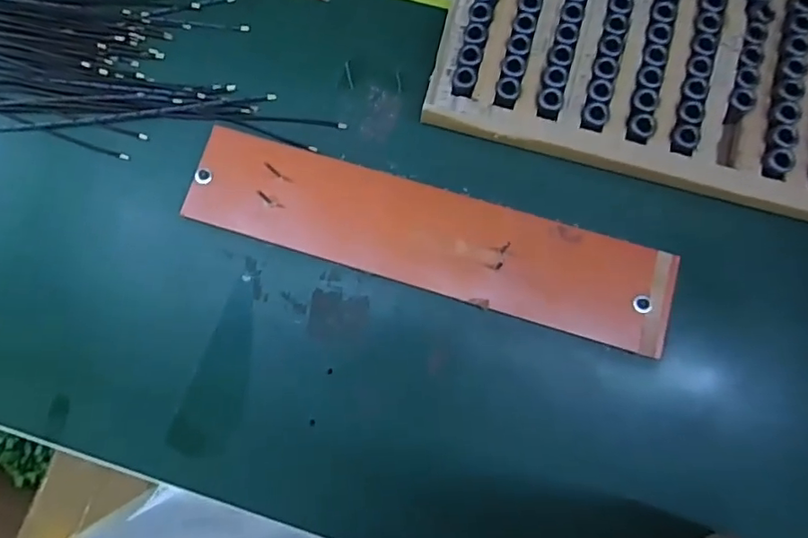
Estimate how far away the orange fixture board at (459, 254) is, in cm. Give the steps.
Edges: (196, 172), (672, 310)
Actual size: about 35.4 cm
Size in the image = sqrt((672 - 196)^2 + (310 - 172)^2) = 496 px
Focal length: about 550 px
Depth = focal length * actual size / size in the image = 550 * 35.4 / 496 = 39.3 cm
